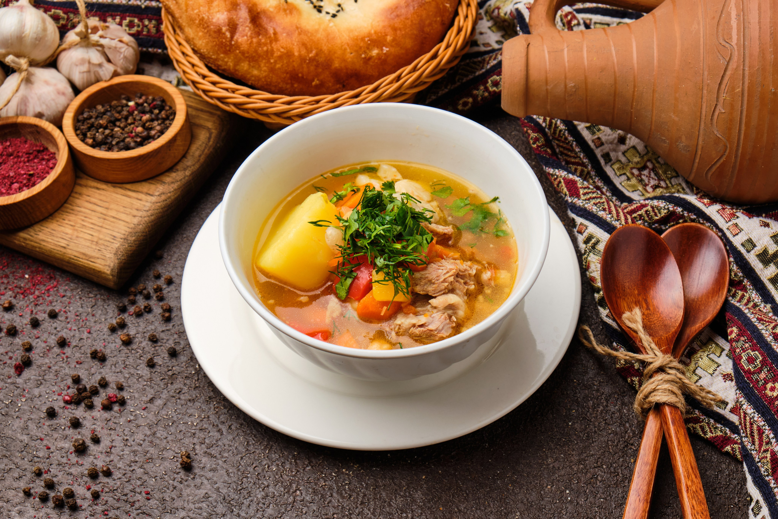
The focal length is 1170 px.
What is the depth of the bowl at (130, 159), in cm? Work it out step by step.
Endpoints: (62, 128), (190, 128)
Physical size ≈ 7.0 cm
Apparent size = 190 − 62 = 128 px
Distance = focal length × physical size ÷ apparent size = 1170 × 7.0 ÷ 128 = 64.0 cm
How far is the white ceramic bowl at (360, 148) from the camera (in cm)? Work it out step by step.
Endpoints: (219, 242), (548, 242)
Physical size ≈ 16.0 cm
Apparent size = 548 − 219 = 329 px
Distance = focal length × physical size ÷ apparent size = 1170 × 16.0 ÷ 329 = 56.9 cm
